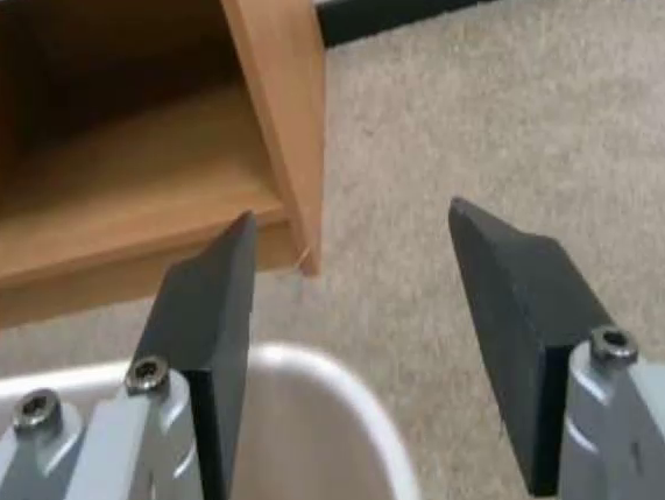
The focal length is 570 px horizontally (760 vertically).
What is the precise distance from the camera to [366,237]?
0.615 m

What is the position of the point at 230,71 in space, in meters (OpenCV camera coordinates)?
(-0.131, -0.171, 0.710)

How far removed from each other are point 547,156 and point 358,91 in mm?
257

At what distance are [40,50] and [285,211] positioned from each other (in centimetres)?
47.0

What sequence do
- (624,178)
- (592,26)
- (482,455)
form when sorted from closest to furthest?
(482,455)
(624,178)
(592,26)

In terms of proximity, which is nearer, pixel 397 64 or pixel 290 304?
pixel 290 304

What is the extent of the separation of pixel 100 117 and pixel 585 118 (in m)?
0.596

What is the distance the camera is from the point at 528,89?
689 millimetres

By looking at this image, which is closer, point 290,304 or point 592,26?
point 290,304

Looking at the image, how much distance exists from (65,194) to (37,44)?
0.235 meters

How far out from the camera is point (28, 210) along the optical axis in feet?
2.137

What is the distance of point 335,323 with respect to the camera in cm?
56.1

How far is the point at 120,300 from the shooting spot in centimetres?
63.4

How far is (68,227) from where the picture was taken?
0.615m

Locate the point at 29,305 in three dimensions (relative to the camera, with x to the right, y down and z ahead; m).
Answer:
(-0.347, 0.048, 0.640)

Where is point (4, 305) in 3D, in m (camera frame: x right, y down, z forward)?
(-0.377, 0.048, 0.639)

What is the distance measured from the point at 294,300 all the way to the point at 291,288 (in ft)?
0.045

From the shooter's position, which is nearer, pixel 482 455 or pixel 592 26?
pixel 482 455

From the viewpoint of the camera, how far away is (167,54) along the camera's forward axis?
776mm

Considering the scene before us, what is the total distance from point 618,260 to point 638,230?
3.6cm

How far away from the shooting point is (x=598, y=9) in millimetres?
740

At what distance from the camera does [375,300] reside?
56.5cm

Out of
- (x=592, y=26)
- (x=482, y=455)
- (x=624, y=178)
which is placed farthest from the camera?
(x=592, y=26)
